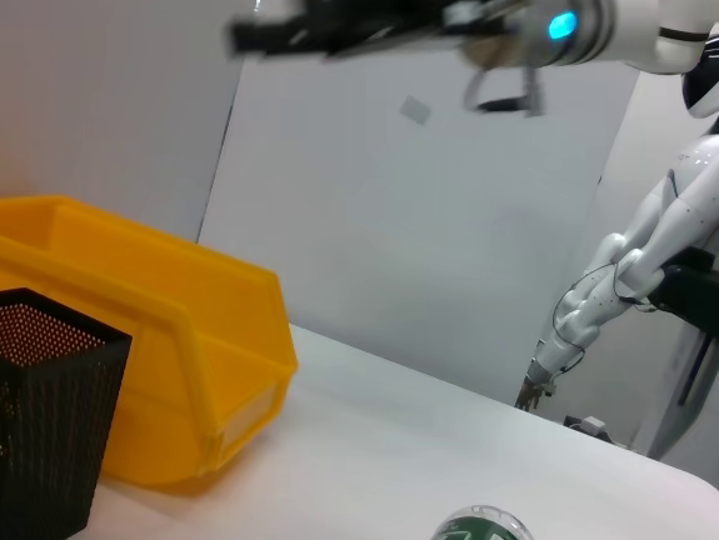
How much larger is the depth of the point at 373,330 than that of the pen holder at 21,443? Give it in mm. 531
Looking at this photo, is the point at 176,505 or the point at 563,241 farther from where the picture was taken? point at 563,241
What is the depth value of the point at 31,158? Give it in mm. 547
